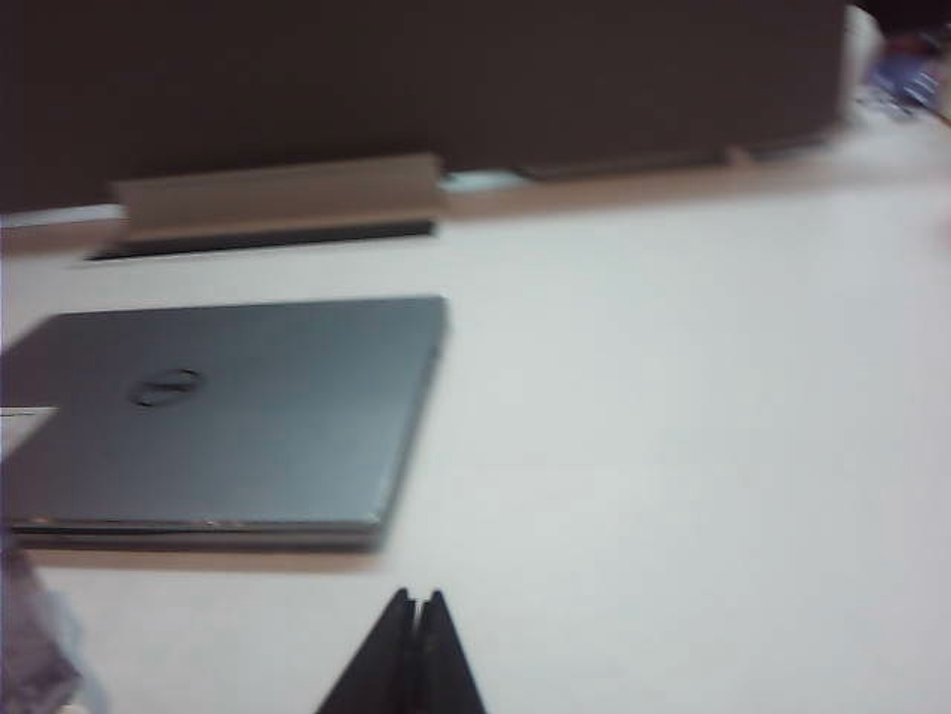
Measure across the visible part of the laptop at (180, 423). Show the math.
True size ~ 22.5 cm
Opposite edges: (41, 424), (416, 422)
Size in pixels = sqrt((416 - 41)**2 + (424 - 422)**2) = 375 px
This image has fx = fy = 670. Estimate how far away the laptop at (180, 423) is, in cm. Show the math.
Distance = focal length * true size / size in pixels = 670 * 22.5 / 375 = 40.2 cm
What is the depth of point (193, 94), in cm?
72.0
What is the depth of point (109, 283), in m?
0.645
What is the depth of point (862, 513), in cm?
30.4
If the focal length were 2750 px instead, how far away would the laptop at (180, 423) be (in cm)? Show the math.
Distance = focal length * true size / size in pixels = 2750 * 22.5 / 375 = 165.0 cm
